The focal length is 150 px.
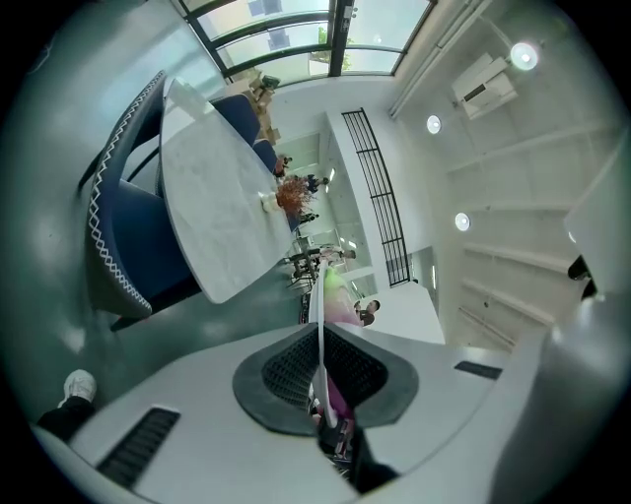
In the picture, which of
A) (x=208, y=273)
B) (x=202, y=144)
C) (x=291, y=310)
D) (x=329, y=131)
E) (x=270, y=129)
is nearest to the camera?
(x=208, y=273)

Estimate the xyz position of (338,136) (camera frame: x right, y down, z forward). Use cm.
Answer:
(63.8, -353.6, 391.0)

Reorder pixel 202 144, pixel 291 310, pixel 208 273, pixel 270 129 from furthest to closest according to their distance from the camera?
pixel 270 129 > pixel 291 310 > pixel 202 144 > pixel 208 273

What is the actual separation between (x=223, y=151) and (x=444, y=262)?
6.364 m

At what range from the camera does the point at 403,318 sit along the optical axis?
319.7 centimetres

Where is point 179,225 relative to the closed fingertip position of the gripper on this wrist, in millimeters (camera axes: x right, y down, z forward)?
(-255, -98, 99)

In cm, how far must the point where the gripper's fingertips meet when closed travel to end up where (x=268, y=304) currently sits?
221.4

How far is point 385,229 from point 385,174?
69.25 inches

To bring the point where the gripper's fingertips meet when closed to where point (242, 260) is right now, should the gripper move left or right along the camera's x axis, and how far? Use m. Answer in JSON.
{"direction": "left", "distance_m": 0.227}

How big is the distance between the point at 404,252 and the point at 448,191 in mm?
2722

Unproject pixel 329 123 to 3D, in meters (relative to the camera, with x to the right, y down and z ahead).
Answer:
(0.376, -4.049, 3.874)

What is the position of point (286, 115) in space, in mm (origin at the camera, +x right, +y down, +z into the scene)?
(-913, -3930, 3393)

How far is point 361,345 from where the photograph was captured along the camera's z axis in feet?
0.234

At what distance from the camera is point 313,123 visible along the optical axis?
13.223 ft

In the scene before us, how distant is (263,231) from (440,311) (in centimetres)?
706.2

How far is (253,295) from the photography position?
1737 millimetres

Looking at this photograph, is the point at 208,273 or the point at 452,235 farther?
the point at 452,235

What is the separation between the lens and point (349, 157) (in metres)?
4.035

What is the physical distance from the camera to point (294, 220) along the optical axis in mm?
1519

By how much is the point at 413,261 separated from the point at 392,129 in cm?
467.3

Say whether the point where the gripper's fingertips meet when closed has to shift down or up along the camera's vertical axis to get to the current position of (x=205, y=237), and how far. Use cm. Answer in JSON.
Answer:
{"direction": "up", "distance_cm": 8.1}

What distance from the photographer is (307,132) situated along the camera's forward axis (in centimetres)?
440.8

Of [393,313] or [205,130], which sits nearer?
[205,130]

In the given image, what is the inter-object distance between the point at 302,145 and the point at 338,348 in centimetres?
643.0

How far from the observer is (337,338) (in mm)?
86

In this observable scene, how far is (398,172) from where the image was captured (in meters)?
4.130

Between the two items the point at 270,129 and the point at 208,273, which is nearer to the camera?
the point at 208,273
